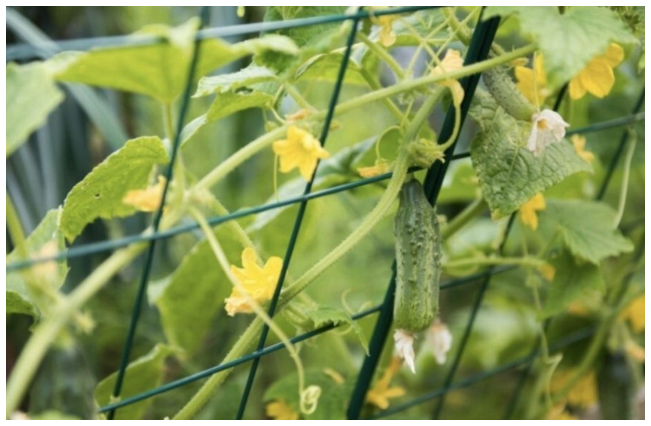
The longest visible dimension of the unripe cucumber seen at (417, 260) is 11 centimetres.
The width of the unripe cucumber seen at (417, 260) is 3 centimetres.
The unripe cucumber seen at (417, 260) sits 95 centimetres from the camera.
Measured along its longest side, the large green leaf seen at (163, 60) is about 14 centimetres.
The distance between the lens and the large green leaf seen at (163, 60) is 78 centimetres.
